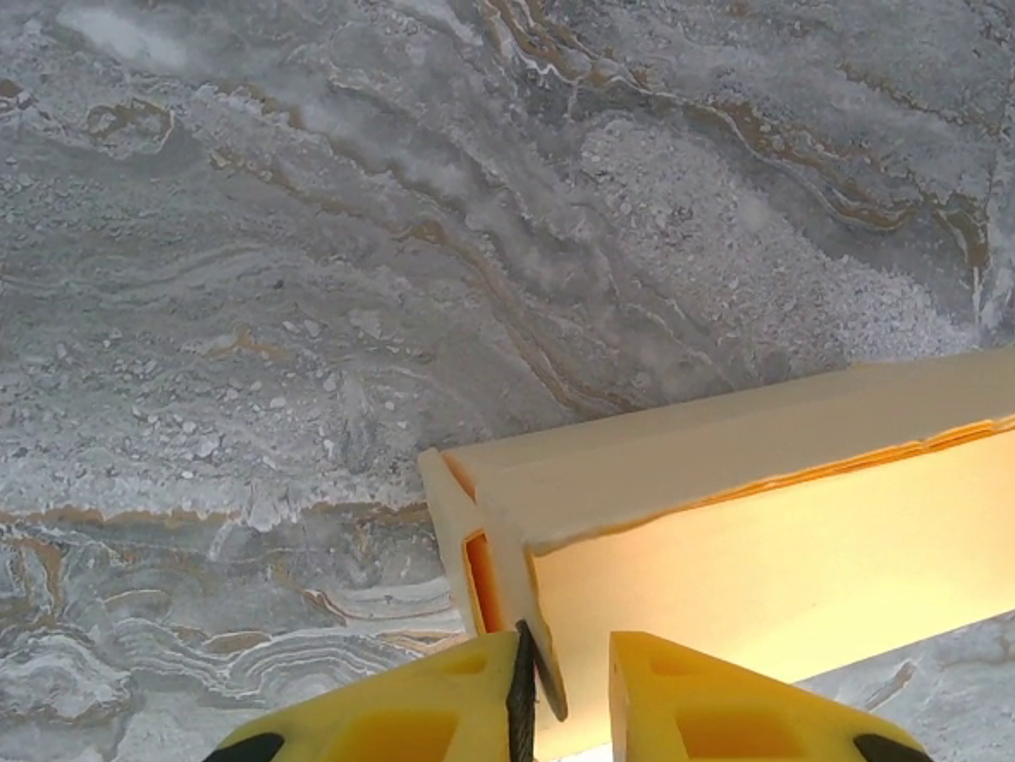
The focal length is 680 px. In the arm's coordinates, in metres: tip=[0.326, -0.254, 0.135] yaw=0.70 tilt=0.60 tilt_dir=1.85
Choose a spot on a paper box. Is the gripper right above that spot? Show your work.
Paper box: at (797, 528)
Where the gripper would land: (564, 664)
Gap right in the picture ≈ 0.041 m
Gap up in the picture ≈ 0.018 m
Picture right, in the arm's axes = (cos(yaw), sin(yaw)) = (cos(0.70), sin(0.70)) = (0.765, 0.644)
Picture up, in the arm's axes = (-sin(yaw), cos(yaw)) = (-0.644, 0.765)
Move = gap right * picture right + gap up * picture up = 0.041 * (0.765, 0.644) + 0.018 * (-0.644, 0.765) = (0.020, 0.040) m
New position = tip + move = (0.326, -0.254) + (0.020, 0.040) = (0.346, -0.214) m
Distance to move = sqrt(0.020^2 + 0.040^2) = 0.045 m
Lined up (within 0.02 m)? 0.045 >= 0.02, so no
